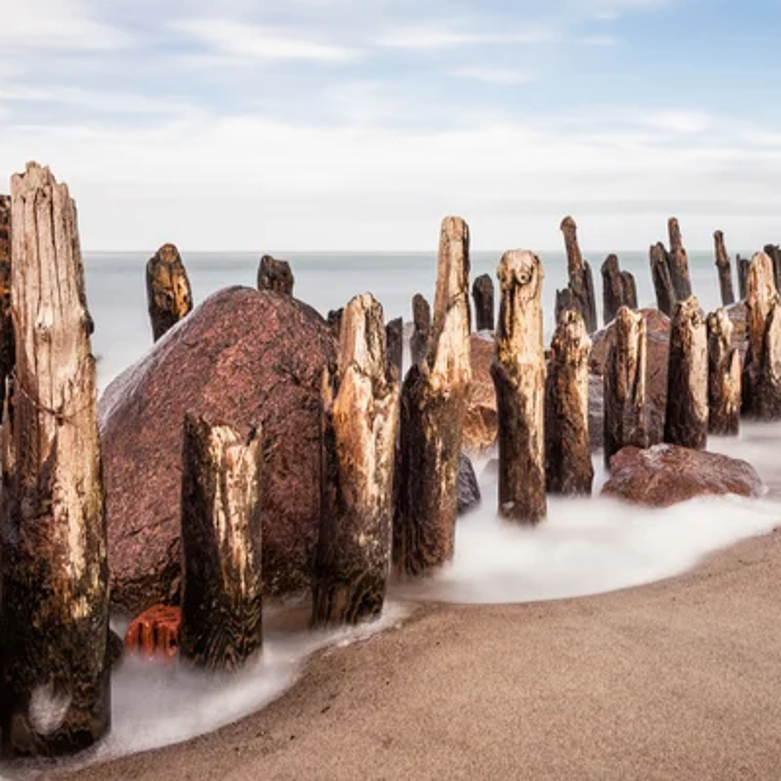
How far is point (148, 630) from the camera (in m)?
4.105
